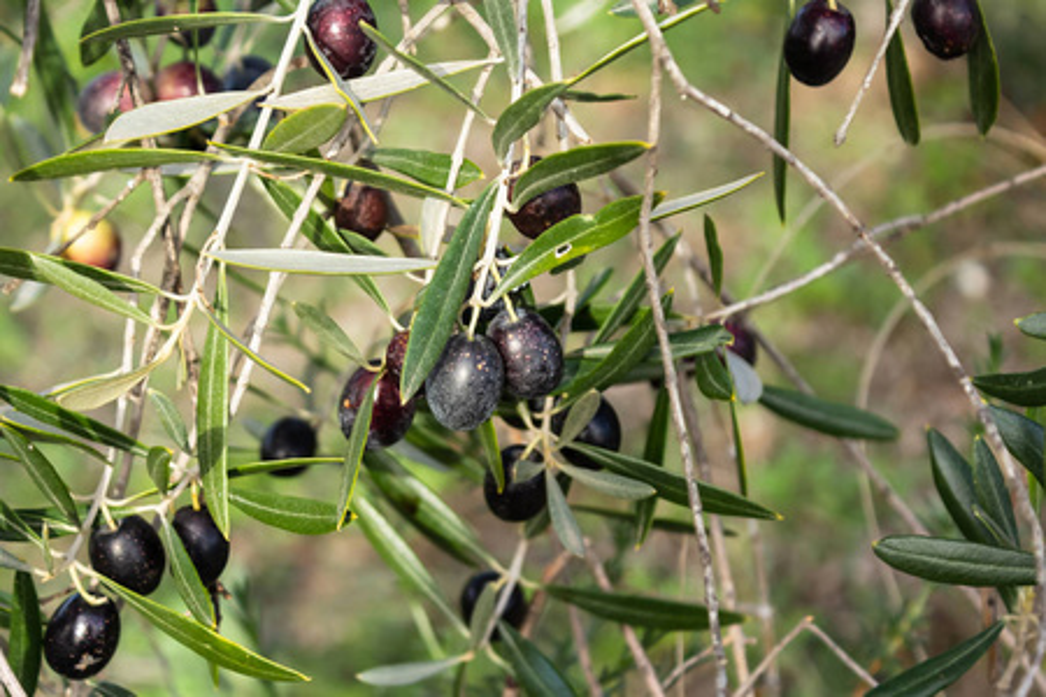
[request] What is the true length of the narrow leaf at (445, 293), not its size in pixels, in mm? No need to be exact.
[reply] approx. 46mm
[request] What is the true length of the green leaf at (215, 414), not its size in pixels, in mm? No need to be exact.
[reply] approx. 56mm
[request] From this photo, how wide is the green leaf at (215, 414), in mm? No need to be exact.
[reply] approx. 6mm
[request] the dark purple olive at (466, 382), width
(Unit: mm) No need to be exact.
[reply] approx. 15mm
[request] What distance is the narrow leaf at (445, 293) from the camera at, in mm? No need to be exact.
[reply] approx. 358mm
